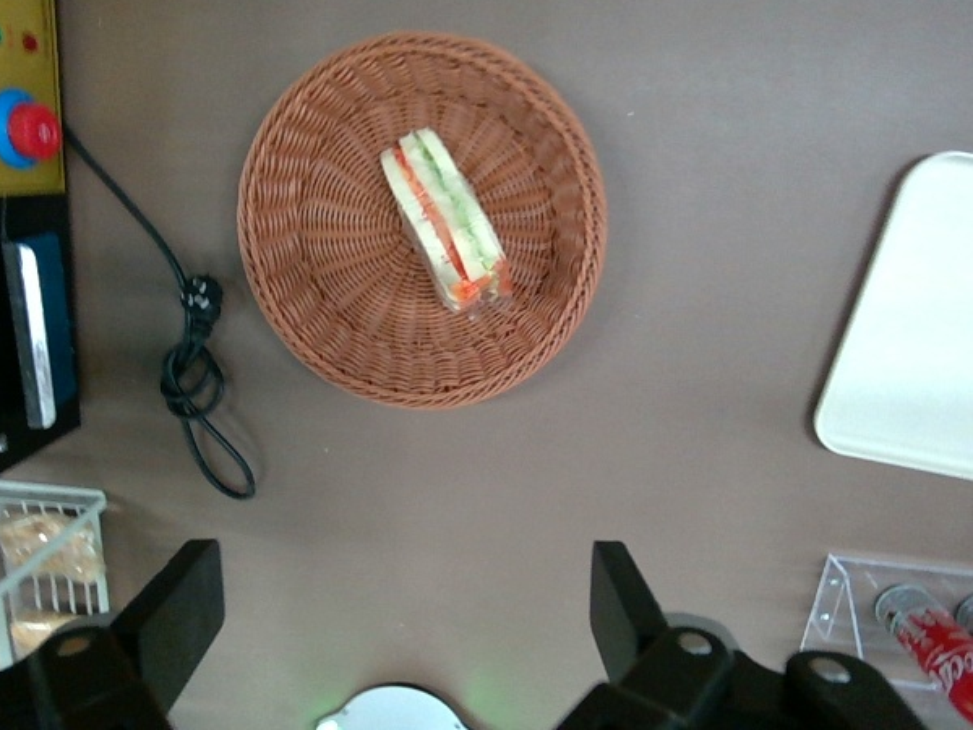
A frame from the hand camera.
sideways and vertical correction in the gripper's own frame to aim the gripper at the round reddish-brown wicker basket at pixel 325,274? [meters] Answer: 0.103 m left / 0.052 m up
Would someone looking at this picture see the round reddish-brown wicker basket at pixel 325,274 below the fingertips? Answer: no
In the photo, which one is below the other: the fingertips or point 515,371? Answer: the fingertips
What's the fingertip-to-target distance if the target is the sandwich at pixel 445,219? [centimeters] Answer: 32.1 cm
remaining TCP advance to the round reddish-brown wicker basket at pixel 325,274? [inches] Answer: 16.0 in
